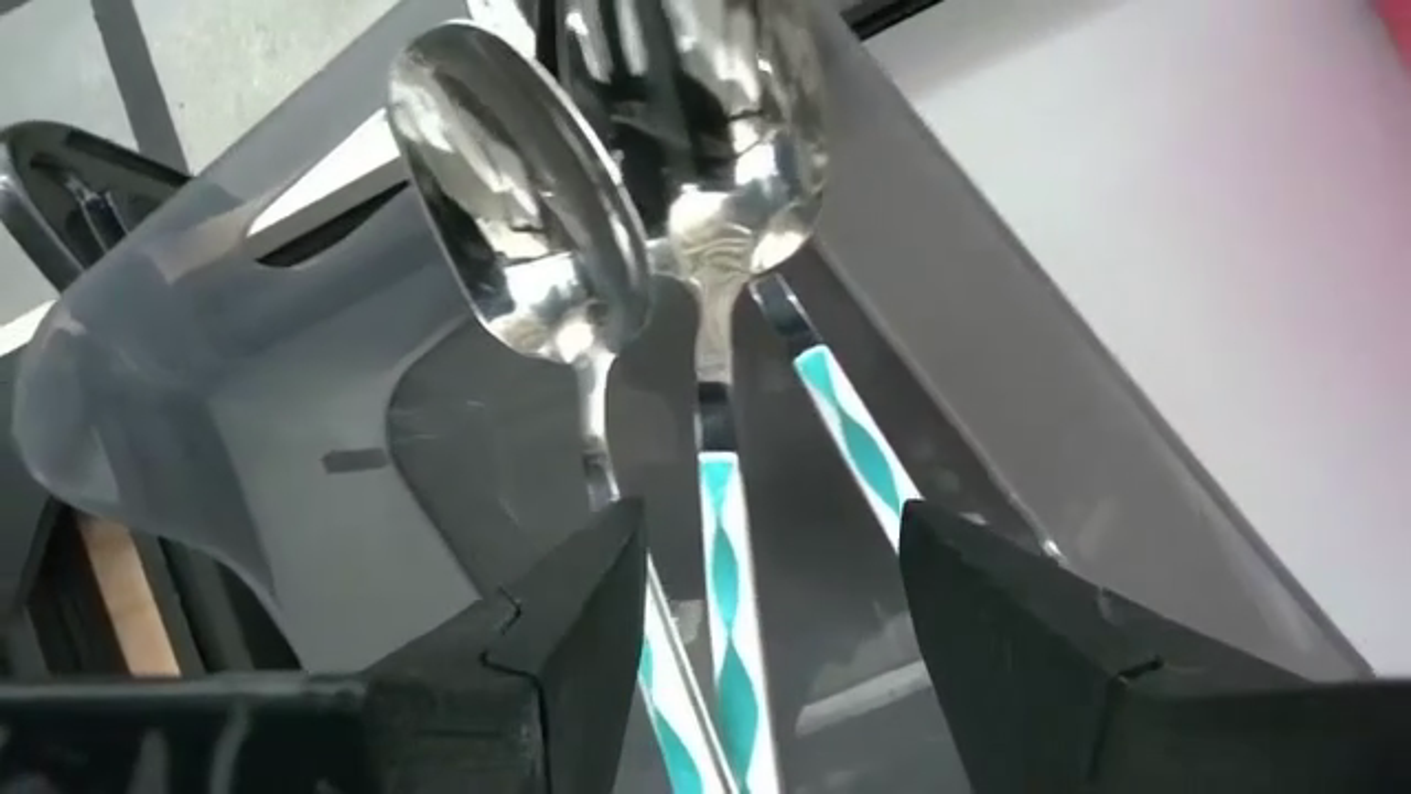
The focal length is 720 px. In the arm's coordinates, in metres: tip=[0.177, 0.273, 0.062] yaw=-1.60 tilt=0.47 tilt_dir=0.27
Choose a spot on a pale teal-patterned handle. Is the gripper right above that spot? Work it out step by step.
Pale teal-patterned handle: pixel (733, 603)
Spot straight below the gripper: (793, 508)
Error right in the picture ≈ -0.009 m
Error up in the picture ≈ -0.014 m
Picture right, in the arm's axes = (cos(yaw), sin(yaw)) = (cos(-1.60), sin(-1.60)) = (-0.029, -1.000)
Picture up, in the arm's axes = (-sin(yaw), cos(yaw)) = (1.000, -0.029)
Move = error right * picture right + error up * picture up = -0.009 * (-0.029, -1.000) + (-0.014) * (1.000, -0.029) = (-0.014, 0.009) m
Target = tip + move = (0.177, 0.273) + (-0.014, 0.009) = (0.163, 0.282) m
Distance to move = sqrt((-0.014)^2 + 0.009^2) = 0.017 m
Lined up (within 0.02 m)? 0.017 < 0.02, so yes
